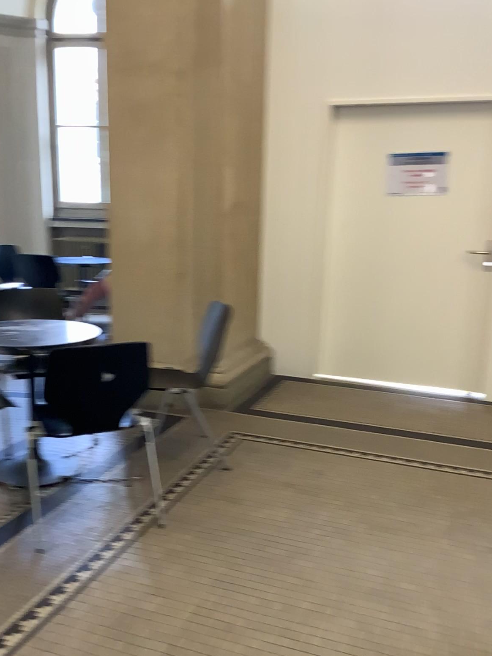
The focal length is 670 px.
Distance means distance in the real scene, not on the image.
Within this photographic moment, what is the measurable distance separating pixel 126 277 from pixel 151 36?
4.76 ft

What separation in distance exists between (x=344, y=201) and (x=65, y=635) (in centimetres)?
367

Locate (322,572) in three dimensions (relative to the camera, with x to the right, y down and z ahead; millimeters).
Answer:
(288, 917, 2500)

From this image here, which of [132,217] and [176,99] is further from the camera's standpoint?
[132,217]

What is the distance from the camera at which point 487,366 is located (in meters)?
4.76

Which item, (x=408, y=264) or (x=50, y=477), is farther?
(x=408, y=264)

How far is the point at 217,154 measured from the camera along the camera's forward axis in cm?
423

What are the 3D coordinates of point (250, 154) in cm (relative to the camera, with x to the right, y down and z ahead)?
(2, -113, 443)

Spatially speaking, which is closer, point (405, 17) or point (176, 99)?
point (176, 99)

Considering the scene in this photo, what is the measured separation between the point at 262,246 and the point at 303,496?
229cm

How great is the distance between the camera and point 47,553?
101 inches

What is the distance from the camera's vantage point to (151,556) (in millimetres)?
2592

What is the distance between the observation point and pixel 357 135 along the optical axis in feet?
15.9

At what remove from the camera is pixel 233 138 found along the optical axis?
169 inches

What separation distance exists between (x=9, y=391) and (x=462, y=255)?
326cm

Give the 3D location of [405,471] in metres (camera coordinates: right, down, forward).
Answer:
(0.82, 0.74, 3.46)

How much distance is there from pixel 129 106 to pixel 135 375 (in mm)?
2116

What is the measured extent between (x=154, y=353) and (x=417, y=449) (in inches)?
68.7

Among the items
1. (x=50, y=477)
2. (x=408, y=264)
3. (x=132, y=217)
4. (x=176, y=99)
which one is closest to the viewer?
(x=50, y=477)

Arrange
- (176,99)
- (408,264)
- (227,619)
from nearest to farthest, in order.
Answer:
1. (227,619)
2. (176,99)
3. (408,264)

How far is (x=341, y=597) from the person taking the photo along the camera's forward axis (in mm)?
2339

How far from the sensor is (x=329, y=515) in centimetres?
296

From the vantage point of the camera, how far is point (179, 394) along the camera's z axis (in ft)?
14.3
